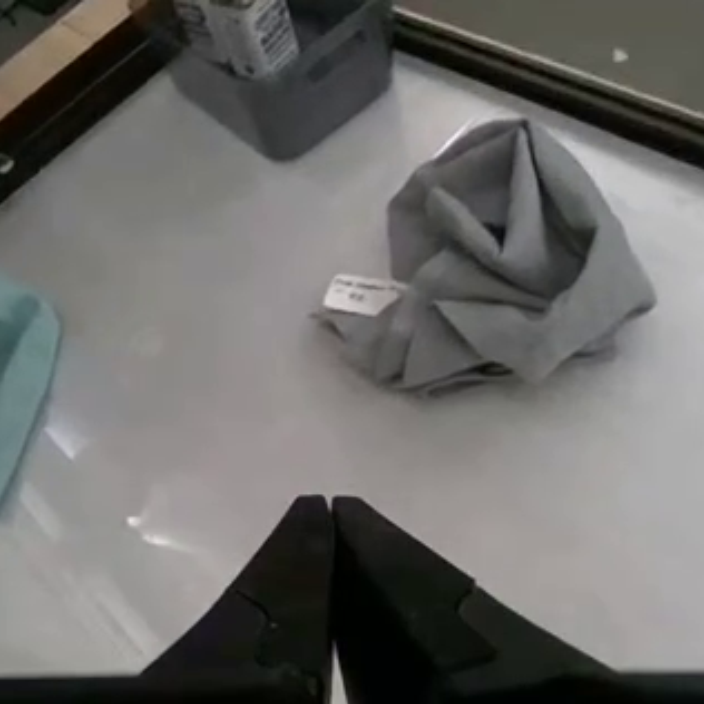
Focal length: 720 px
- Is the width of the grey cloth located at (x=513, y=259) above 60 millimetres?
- Yes.
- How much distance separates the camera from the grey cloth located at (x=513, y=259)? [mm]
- Around 376 millimetres.
